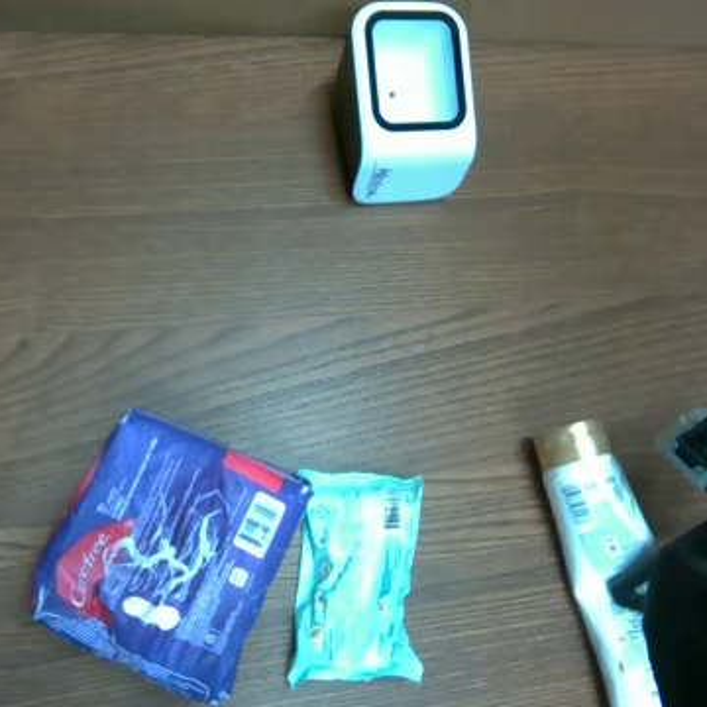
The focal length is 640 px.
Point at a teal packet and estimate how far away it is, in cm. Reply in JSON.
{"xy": [362, 521], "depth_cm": 40.1}
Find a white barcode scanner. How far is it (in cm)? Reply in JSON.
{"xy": [405, 71], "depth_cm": 44.9}
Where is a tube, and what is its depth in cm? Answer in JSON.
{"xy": [601, 527], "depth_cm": 41.3}
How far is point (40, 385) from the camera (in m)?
0.42
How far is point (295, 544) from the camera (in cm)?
41.3
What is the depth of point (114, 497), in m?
0.35
